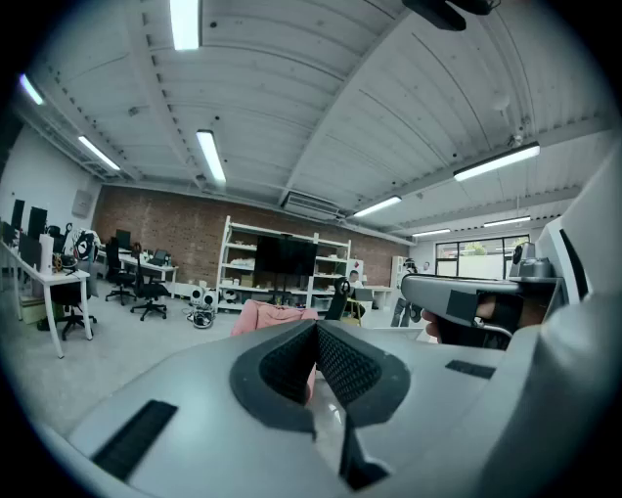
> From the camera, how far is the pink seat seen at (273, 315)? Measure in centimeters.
It's 115.3 cm away.
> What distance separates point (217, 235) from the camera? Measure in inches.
Depth: 127.9 in.
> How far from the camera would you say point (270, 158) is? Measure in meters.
The depth is 2.236 m.
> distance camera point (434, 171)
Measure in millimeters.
Its depth is about 1783 mm.
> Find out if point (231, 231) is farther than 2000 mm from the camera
Yes.
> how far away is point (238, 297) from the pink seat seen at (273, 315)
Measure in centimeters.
roughly 250.4 cm
